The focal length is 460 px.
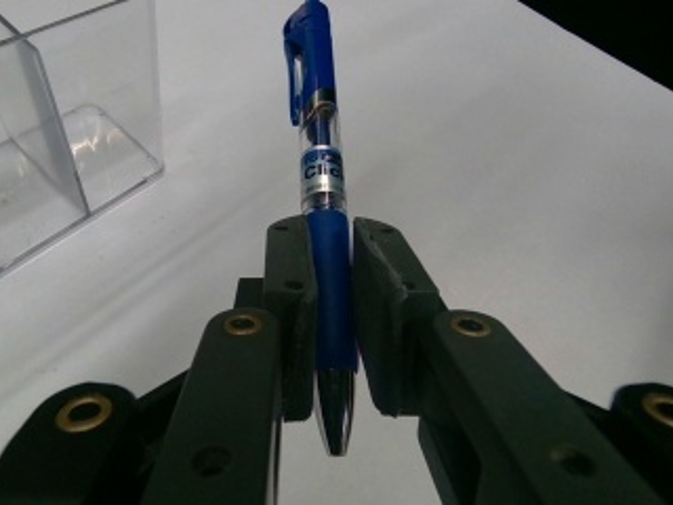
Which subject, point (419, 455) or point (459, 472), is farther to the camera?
point (419, 455)

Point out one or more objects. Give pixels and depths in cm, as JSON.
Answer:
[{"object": "pen", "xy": [322, 226], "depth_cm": 10.0}]

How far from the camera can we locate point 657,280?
0.251m

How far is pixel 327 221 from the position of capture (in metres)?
0.101

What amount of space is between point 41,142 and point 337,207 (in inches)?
4.13

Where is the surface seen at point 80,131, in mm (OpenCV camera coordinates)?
(-88, -42, 150)

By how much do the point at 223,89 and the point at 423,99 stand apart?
12.1cm

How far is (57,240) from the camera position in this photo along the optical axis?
6.94 inches

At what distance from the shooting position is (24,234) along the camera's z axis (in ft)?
0.526

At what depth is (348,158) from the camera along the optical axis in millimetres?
241

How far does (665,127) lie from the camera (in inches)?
13.22

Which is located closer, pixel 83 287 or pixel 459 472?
pixel 459 472

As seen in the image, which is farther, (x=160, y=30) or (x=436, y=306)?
(x=160, y=30)

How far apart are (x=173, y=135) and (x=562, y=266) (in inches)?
8.09

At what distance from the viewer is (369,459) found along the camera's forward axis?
16.4 centimetres

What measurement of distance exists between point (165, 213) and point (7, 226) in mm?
61

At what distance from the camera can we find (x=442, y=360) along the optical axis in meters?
0.065

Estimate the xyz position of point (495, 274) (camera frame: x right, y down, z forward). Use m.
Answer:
(0.075, 0.011, 0.225)
